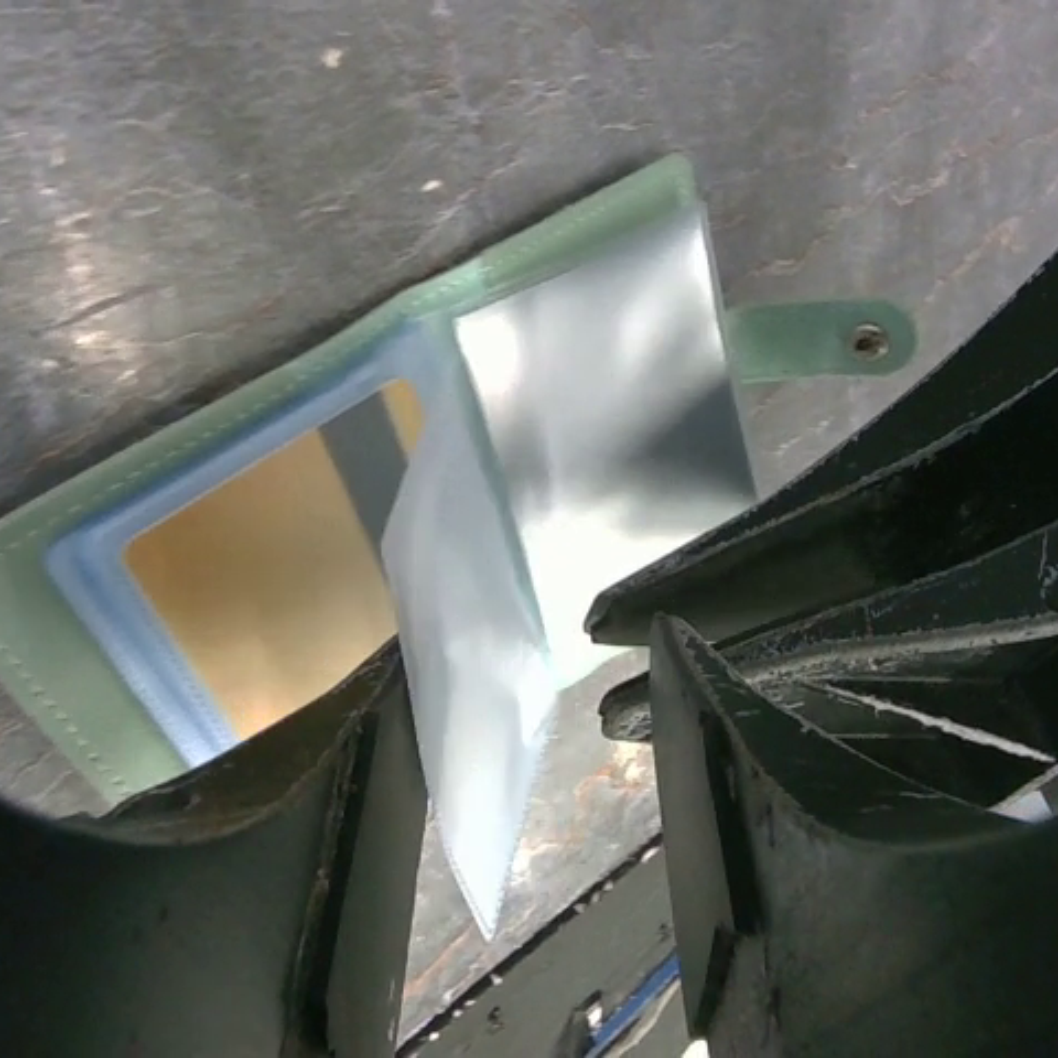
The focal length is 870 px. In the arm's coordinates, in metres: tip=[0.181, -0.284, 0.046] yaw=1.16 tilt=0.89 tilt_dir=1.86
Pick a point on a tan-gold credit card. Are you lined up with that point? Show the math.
Tan-gold credit card: pixel (263, 574)
Spot straight below the gripper: (412, 582)
Error right in the picture ≈ -0.033 m
Error up in the picture ≈ 0.013 m
Picture right, in the arm's axes = (cos(yaw), sin(yaw)) = (cos(1.16), sin(1.16)) = (0.399, 0.917)
Picture up, in the arm's axes = (-sin(yaw), cos(yaw)) = (-0.917, 0.399)
Move = error right × picture right + error up × picture up = -0.033 × (0.399, 0.917) + 0.013 × (-0.917, 0.399) = (-0.025, -0.025) m
Target = tip + move = (0.181, -0.284) + (-0.025, -0.025) = (0.156, -0.309) m
Length of the move = √((-0.025)² + (-0.025)²) = 0.035 m
Lined up (within 0.02 m)? 0.035 ≥ 0.02, so no
